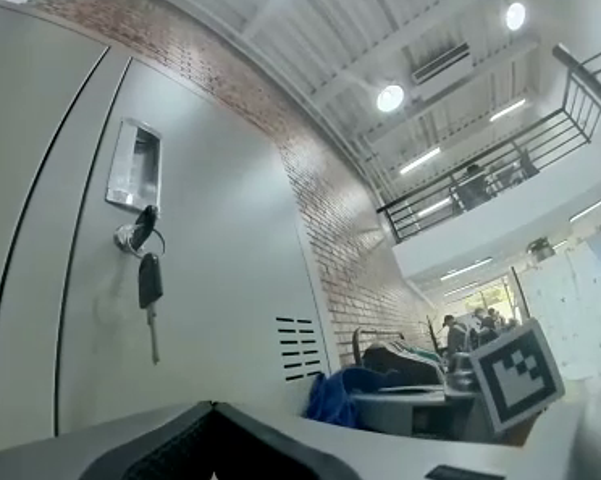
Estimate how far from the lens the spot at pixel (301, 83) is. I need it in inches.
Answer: Roughly 153.4 in
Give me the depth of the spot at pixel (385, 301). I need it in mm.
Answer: Roughly 2573 mm
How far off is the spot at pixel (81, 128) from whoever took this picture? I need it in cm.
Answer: Roughly 12.9 cm
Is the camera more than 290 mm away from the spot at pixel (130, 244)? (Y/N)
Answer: N
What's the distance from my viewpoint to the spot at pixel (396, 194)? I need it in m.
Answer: Roughly 5.462 m
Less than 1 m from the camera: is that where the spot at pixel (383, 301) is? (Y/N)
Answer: N
